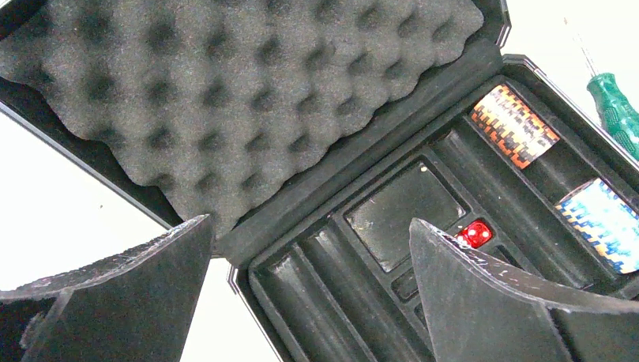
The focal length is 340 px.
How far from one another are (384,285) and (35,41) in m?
0.292

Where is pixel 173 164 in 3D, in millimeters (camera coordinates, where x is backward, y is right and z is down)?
(-258, -110, -12)

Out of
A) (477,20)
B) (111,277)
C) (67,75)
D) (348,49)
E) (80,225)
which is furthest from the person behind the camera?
(80,225)

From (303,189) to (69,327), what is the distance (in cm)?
22.4

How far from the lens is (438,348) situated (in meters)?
0.110

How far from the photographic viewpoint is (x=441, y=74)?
286 millimetres

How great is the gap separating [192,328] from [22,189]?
281 millimetres

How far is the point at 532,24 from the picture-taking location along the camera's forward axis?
0.340 m

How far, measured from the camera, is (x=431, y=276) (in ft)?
0.387

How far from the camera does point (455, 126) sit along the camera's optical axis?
318mm

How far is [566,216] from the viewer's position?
27.3cm

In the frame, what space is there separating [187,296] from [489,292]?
9.9 cm

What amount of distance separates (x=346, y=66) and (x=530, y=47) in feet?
0.681

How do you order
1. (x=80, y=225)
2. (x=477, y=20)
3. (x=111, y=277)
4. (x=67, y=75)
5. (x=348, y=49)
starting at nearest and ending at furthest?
(x=111, y=277), (x=67, y=75), (x=348, y=49), (x=477, y=20), (x=80, y=225)

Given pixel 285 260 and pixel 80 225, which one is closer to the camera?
pixel 285 260

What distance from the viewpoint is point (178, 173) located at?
0.859 ft

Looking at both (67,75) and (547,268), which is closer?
(67,75)

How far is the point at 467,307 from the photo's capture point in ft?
0.292

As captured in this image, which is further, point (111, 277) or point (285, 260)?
point (285, 260)

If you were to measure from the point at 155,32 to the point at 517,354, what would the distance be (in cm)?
24.2

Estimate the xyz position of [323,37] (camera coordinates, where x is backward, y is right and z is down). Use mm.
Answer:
(-250, 3, -105)

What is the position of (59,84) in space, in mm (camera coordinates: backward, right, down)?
(-210, -159, -59)

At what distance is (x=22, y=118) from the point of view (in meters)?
0.198
